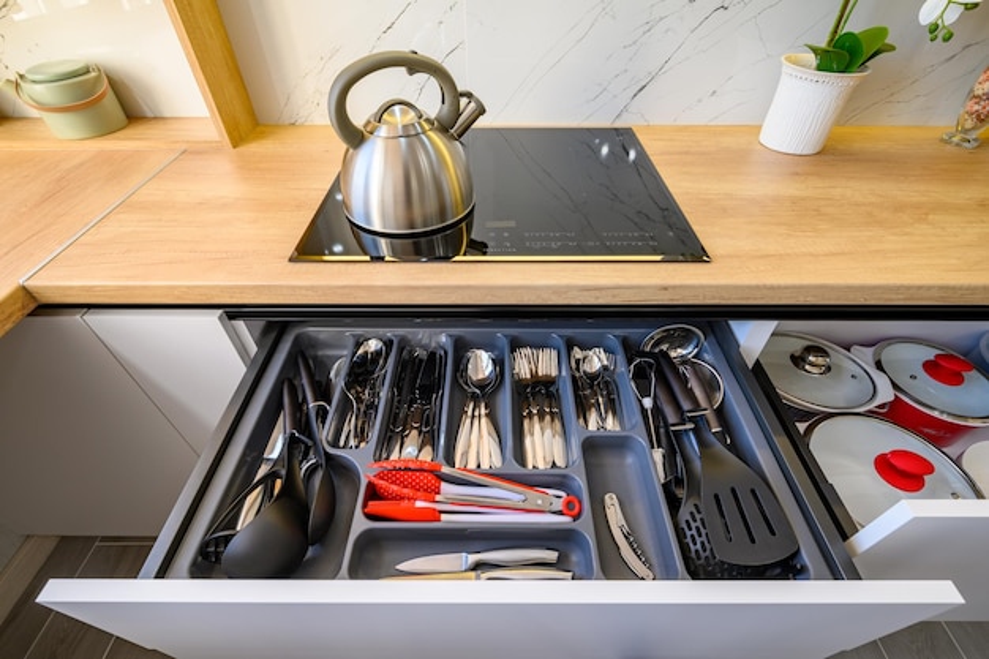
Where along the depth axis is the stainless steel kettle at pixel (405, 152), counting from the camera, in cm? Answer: It's about 80.3cm away.
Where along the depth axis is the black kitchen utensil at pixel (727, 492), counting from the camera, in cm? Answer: It's about 72.6cm away.
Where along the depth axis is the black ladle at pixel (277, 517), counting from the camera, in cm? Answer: It's about 70.3cm away.
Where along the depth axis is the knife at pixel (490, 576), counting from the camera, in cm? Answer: It's about 70.0cm away.
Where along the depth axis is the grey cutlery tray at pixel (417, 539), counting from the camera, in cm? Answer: It's about 76.0cm away.
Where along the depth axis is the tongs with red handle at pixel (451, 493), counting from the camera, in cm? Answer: It's about 74.5cm away.
